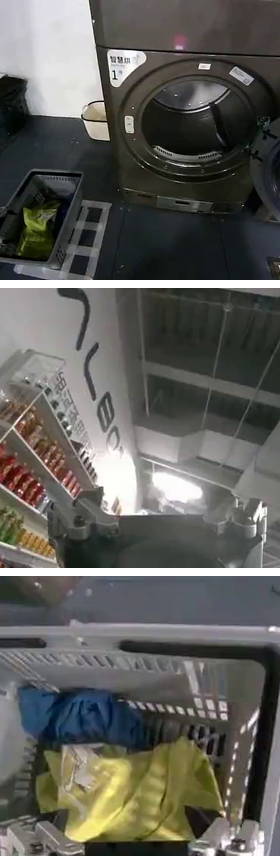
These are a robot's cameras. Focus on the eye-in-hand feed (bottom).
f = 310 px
Query: What depth would a depth sensor at the camera report for the basket at x=98, y=636?
A. 17 cm
B. 33 cm
C. 5 cm
D. 9 cm
Result: B
Query: depth from camera for the blue garment at x=82, y=717
A. 121 cm
B. 47 cm
C. 193 cm
D. 76 cm
Result: B
Query: The blue garment at x=82, y=717 width?
A. 9 cm
B. 43 cm
C. 15 cm
D. 25 cm
Result: A
Query: What's your best estimate of how long the blue garment at x=82, y=717 is?
A. 21 cm
B. 42 cm
Result: A
